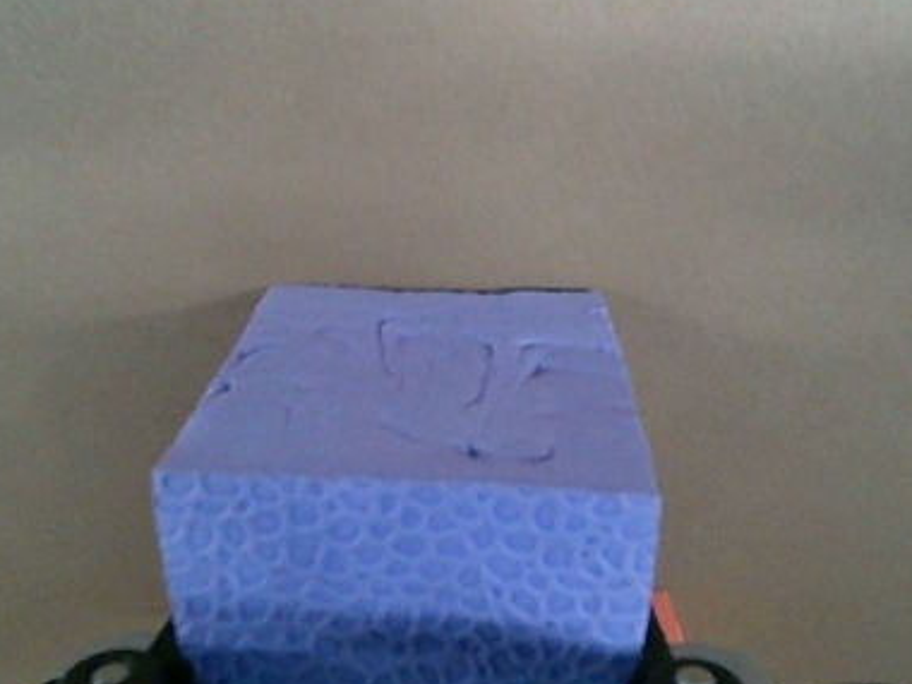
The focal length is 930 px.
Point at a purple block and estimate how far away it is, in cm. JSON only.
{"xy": [406, 490], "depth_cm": 10.6}
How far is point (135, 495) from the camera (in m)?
0.176
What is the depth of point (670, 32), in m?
0.149
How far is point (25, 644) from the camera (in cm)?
18.6
